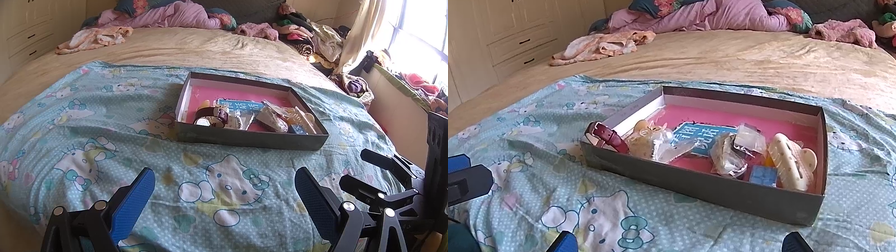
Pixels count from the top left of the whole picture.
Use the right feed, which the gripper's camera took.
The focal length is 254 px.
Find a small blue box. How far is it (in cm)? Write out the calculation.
Pixel: (763, 176)
Endpoints: (750, 173), (777, 177)
Span in pixels = sqrt((777 - 750)**2 + (177 - 173)**2) = 27 px
Physical span ~ 2.8 cm
Depth = focal length * physical span / span in pixels = 254 * 2.8 / 27 = 26.3 cm
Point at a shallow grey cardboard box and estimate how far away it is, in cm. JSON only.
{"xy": [710, 188], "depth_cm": 25.5}
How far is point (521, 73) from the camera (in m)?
1.116
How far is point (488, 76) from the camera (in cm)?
163.0
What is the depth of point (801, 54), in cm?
82.3
